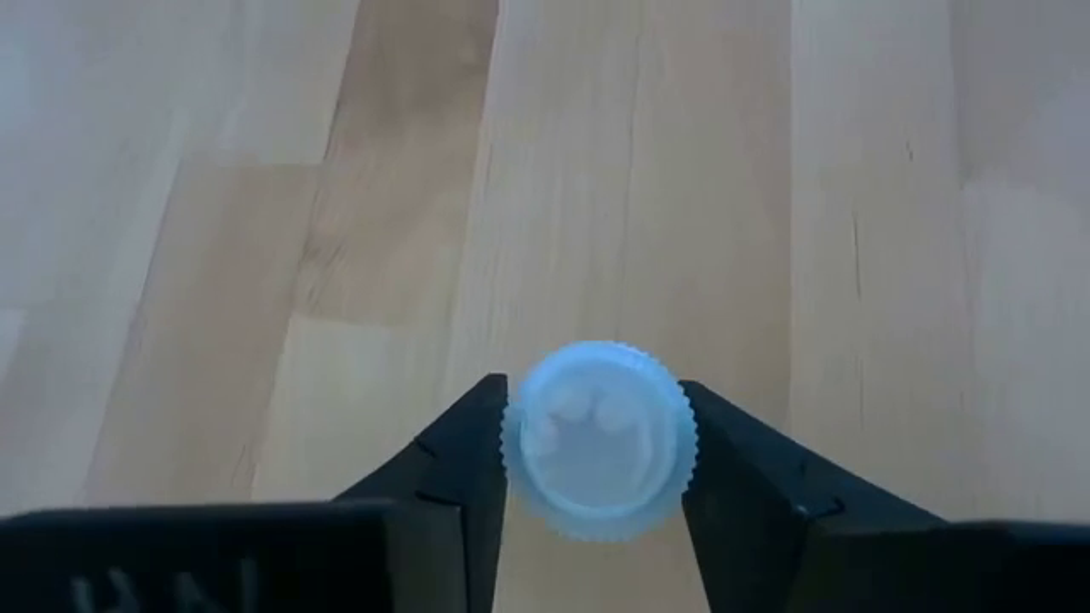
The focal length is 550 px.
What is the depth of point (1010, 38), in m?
0.166
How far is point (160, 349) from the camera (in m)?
0.160
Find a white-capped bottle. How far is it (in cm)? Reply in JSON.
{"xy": [596, 441], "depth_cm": 9.0}
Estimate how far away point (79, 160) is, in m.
0.178
